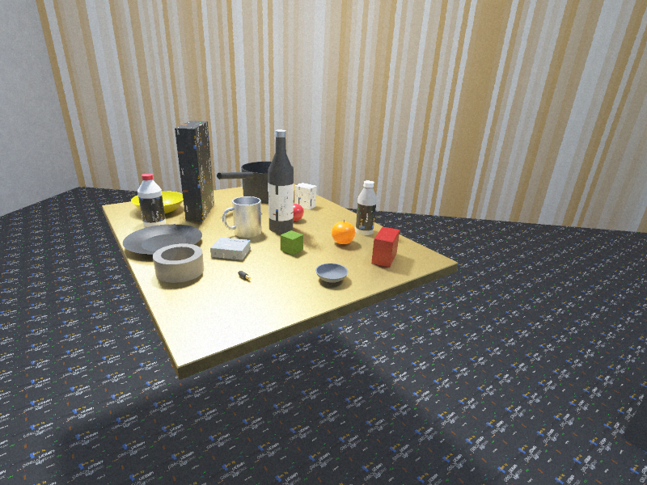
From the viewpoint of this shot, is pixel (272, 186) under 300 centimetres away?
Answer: yes
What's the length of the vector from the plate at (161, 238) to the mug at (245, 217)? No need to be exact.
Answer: around 25 centimetres
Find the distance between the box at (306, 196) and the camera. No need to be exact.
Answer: around 135 centimetres
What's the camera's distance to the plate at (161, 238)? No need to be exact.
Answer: around 108 centimetres
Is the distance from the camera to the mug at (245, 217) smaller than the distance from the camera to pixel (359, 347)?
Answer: yes
